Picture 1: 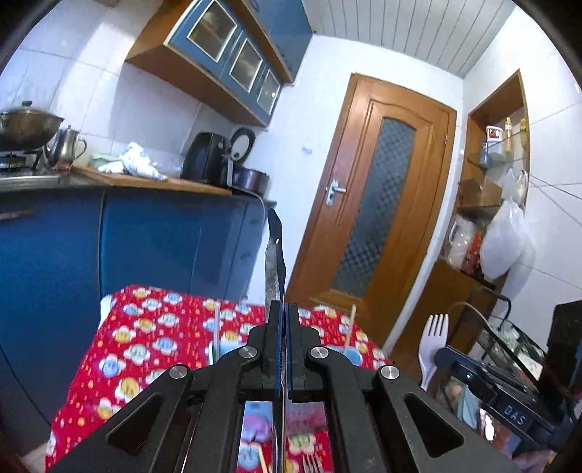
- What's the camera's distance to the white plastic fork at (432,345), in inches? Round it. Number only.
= 6
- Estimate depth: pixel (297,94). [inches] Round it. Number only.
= 55
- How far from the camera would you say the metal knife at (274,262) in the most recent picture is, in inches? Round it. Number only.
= 5
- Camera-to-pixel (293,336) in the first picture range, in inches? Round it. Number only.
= 4
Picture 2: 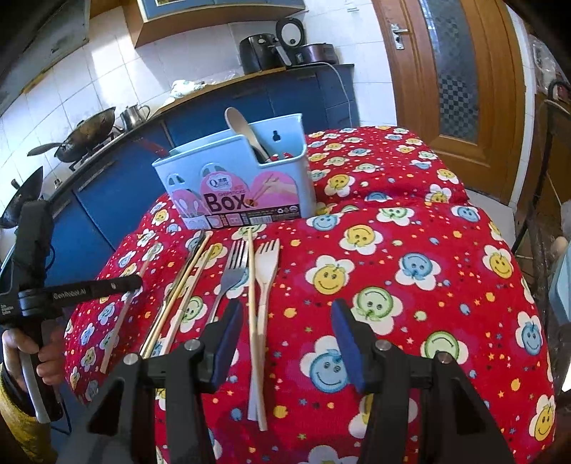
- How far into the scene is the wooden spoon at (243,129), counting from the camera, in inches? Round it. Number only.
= 9
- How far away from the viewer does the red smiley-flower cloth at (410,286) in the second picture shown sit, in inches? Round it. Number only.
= 6
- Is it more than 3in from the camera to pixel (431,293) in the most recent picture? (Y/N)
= Y.
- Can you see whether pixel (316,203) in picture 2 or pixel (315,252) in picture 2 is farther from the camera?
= pixel (316,203) in picture 2
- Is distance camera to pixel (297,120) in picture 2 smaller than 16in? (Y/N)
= Y.
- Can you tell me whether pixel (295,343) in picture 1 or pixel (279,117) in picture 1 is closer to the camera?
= pixel (295,343) in picture 1
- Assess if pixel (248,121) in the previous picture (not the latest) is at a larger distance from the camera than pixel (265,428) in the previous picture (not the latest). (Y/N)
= Y.
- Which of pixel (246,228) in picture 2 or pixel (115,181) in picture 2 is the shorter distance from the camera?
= pixel (246,228) in picture 2
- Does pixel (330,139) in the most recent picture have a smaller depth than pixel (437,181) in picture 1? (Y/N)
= Y.
